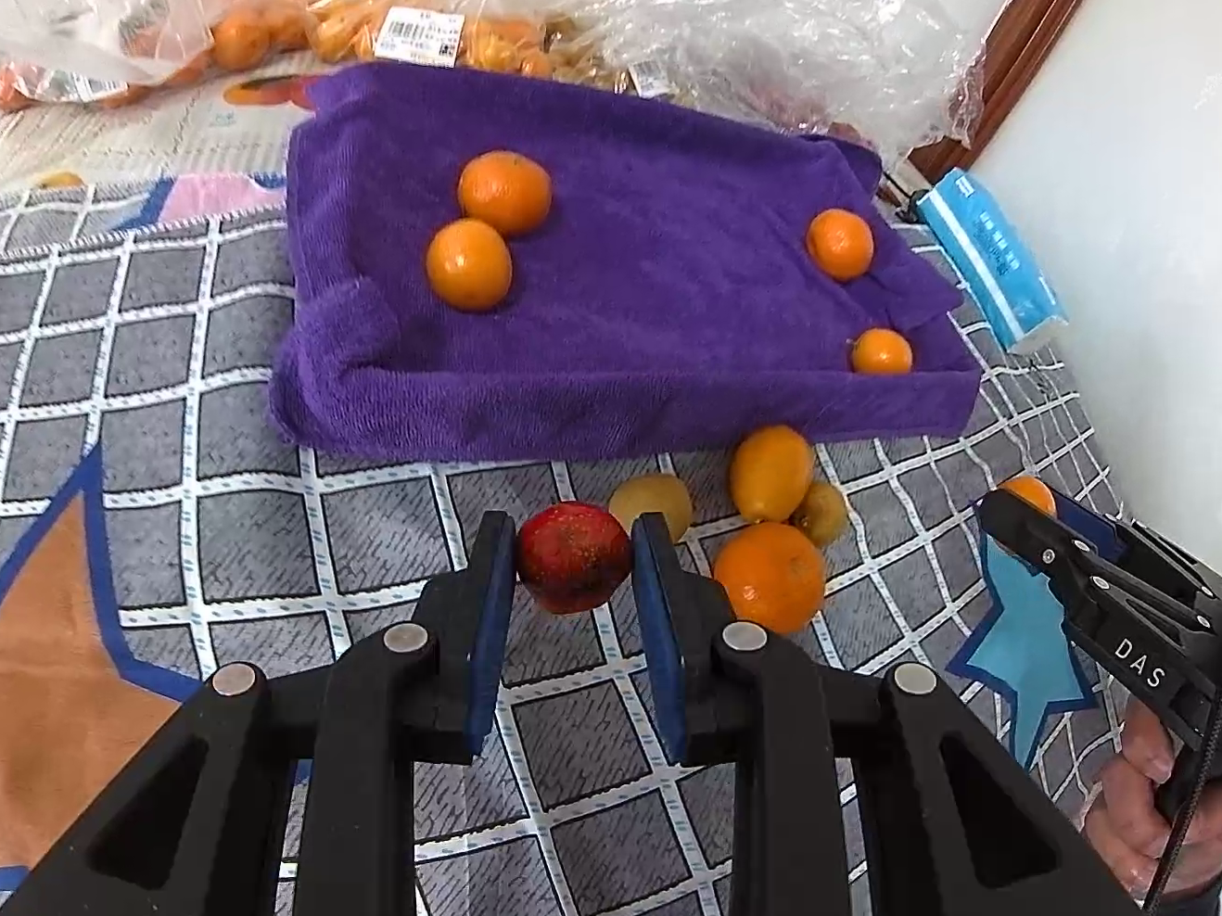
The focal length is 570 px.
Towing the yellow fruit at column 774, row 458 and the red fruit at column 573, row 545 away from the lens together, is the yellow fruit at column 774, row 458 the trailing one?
No.
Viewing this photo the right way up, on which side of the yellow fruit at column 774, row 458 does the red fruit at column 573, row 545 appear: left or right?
Left.
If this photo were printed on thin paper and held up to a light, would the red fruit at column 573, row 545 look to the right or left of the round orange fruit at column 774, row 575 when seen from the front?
Left.
